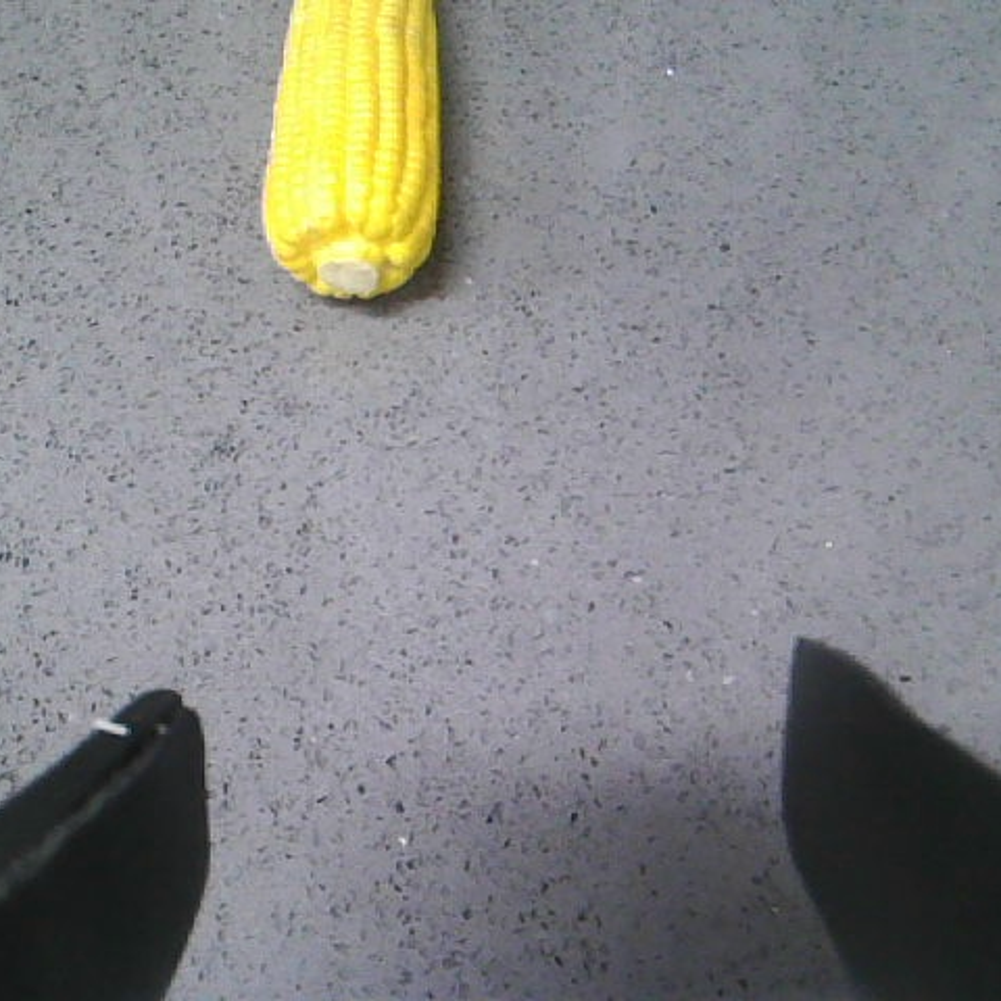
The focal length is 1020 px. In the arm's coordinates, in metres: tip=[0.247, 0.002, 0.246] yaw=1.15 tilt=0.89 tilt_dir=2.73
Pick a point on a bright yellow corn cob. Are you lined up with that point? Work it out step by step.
Bright yellow corn cob: pixel (355, 140)
Going straight down, the gripper lands at: (518, 927)
Gap right in the picture ≈ -0.040 m
Gap up in the picture ≈ 0.202 m
Picture right, in the arm's axes = (cos(yaw), sin(yaw)) = (cos(1.15), sin(1.15)) = (0.408, 0.913)
Picture up, in the arm's axes = (-sin(yaw), cos(yaw)) = (-0.913, 0.408)
Move = gap right * picture right + gap up * picture up = -0.040 * (0.408, 0.913) + 0.202 * (-0.913, 0.408) = (-0.201, 0.046) m
Goal = tip + move = (0.247, 0.002) + (-0.201, 0.046) = (0.046, 0.048) m
Length of the move = sqrt((-0.201)^2 + 0.046^2) = 0.206 m
Lined up (within 0.02 m)? 0.206 >= 0.02, so no
